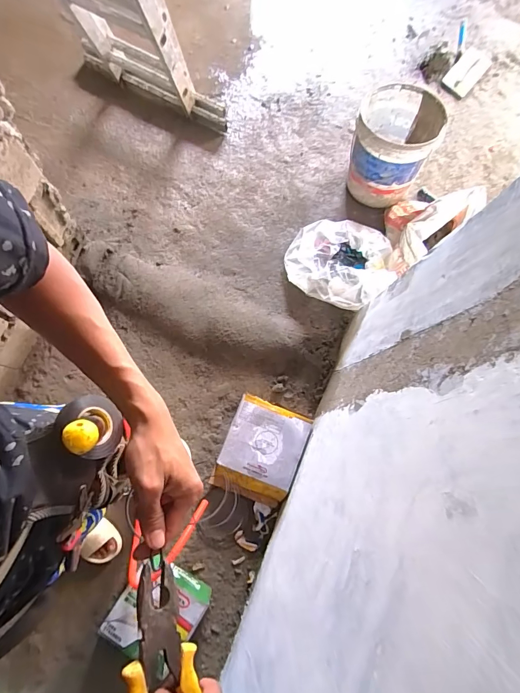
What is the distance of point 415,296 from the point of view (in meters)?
0.854

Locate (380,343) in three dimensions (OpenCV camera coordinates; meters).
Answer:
(0.311, -0.008, 0.964)

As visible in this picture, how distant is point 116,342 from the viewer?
0.366 meters

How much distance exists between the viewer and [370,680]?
1.576 feet

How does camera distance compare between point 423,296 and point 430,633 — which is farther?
point 423,296

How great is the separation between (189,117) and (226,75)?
10.41 inches

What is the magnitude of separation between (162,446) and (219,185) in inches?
54.03

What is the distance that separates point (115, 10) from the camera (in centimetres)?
116.2

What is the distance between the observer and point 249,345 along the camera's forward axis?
1328mm

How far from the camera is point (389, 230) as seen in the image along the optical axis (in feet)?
4.675

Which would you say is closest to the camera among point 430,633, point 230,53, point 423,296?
point 430,633

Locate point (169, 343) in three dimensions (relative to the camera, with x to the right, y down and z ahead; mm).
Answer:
(-323, -9, 1335)

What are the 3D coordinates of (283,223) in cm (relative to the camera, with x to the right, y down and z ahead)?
(9.3, -49.2, 149.0)

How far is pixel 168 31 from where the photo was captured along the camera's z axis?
1146 millimetres

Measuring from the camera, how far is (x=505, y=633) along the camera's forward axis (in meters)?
0.334

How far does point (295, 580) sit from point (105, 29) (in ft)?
6.139

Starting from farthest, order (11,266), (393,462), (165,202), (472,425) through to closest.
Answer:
1. (165,202)
2. (393,462)
3. (472,425)
4. (11,266)

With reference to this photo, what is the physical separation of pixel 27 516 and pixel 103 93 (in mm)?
1784

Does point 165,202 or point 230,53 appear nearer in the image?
point 165,202

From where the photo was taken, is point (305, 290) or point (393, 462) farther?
point (305, 290)

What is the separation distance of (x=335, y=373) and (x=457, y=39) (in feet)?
4.928

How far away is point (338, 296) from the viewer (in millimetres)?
1284

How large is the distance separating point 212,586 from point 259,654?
13.54 inches
